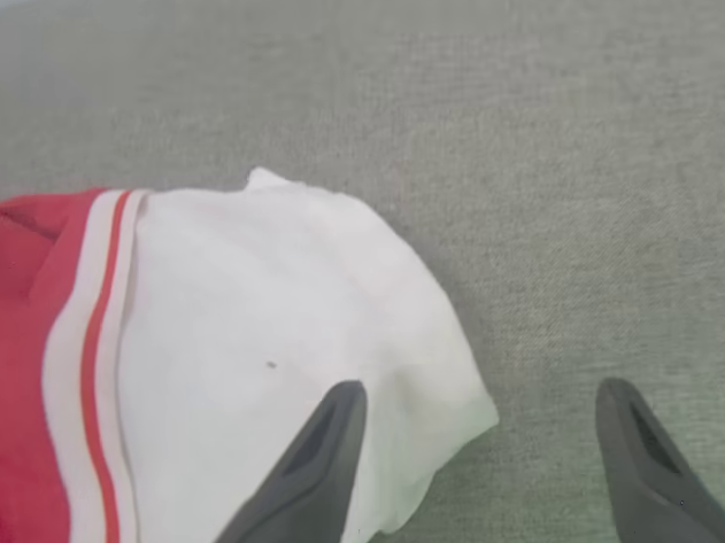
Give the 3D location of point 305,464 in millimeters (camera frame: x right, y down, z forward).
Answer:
(-8, 28, 84)

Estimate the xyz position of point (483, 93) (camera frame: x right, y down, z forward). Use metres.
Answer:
(0.043, -0.063, 0.201)

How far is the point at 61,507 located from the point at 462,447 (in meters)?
0.097

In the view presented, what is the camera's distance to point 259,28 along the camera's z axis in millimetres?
262

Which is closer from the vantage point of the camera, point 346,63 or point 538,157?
point 538,157

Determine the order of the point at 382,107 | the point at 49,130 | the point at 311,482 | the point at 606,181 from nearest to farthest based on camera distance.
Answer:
the point at 311,482 < the point at 606,181 < the point at 382,107 < the point at 49,130

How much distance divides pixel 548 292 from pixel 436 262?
3.6 centimetres

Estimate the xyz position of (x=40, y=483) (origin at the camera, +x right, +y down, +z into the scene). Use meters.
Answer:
(-0.076, 0.051, 0.149)

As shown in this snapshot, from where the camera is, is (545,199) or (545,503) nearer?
(545,503)

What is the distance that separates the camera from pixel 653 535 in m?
0.072

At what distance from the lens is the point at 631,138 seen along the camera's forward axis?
0.172 m

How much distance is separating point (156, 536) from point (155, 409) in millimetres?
31

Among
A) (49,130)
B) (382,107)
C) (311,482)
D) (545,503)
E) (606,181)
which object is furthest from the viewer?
(49,130)

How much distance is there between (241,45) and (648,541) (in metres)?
0.246

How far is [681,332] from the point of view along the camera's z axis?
0.138m

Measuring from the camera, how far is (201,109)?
245mm

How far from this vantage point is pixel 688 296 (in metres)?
0.142

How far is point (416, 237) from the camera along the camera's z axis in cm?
18.0

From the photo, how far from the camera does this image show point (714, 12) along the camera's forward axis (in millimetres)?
188

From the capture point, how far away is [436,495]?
0.146 meters

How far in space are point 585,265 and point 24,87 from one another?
0.274 m

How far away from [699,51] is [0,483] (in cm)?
23.9

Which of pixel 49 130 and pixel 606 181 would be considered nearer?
pixel 606 181
